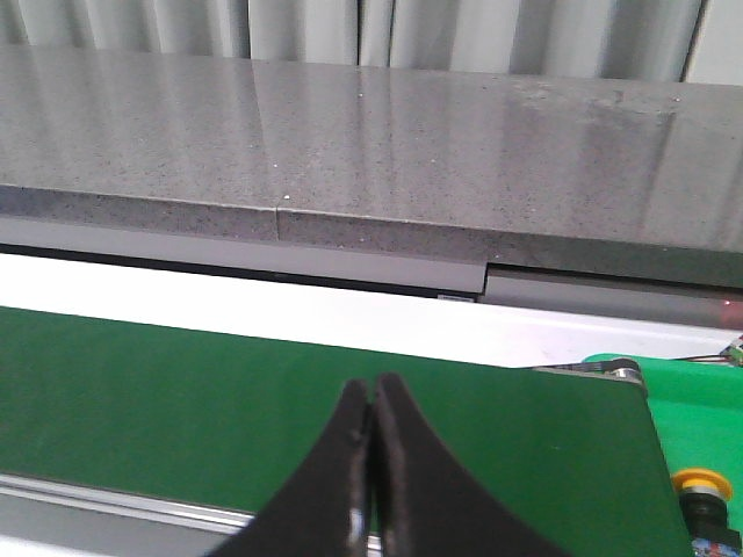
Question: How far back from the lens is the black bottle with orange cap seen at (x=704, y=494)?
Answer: Somewhere near 37.4 centimeters.

